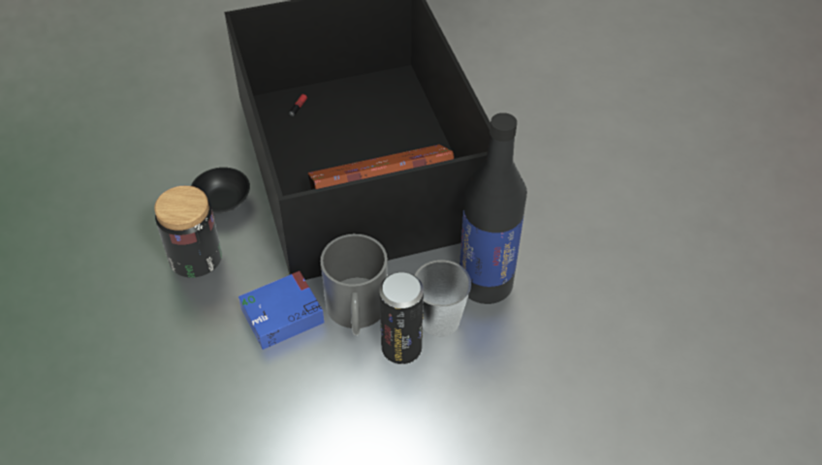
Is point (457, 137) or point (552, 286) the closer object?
point (552, 286)

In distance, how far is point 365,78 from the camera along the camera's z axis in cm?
153.7

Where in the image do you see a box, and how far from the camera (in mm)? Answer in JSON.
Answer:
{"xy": [281, 310], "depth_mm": 1198}

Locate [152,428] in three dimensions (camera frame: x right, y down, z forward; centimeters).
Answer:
(-31.6, 24.0, 112.1)

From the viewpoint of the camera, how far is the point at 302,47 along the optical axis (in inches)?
57.74

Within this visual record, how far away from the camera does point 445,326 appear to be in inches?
46.70

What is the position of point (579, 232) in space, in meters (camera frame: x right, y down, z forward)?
(0.243, 0.001, 1.327)

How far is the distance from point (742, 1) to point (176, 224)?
1.121m

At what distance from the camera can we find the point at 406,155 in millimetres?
1323

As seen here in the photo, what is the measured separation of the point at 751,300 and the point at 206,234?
0.742m

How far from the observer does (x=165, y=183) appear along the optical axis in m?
1.385

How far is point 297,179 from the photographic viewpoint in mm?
1387

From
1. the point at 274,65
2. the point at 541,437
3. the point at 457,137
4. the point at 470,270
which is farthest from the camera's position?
the point at 274,65

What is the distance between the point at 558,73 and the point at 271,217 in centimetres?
55.9

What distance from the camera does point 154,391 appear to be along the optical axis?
1154 mm

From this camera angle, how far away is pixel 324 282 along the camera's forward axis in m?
1.180

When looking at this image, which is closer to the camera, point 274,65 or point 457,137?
point 457,137

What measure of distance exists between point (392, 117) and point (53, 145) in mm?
532

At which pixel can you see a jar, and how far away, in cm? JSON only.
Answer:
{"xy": [188, 232], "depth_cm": 119.5}
